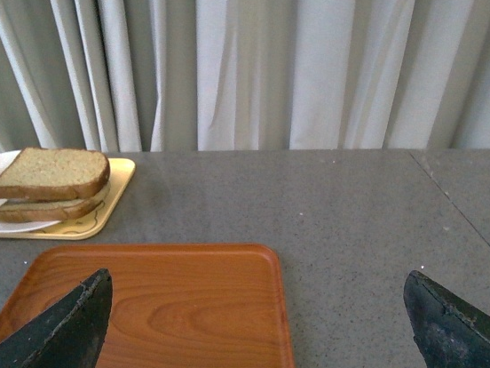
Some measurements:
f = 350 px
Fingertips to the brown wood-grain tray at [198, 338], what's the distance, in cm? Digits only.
28.1
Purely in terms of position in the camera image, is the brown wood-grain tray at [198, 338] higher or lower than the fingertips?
lower
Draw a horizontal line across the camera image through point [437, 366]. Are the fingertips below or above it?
above
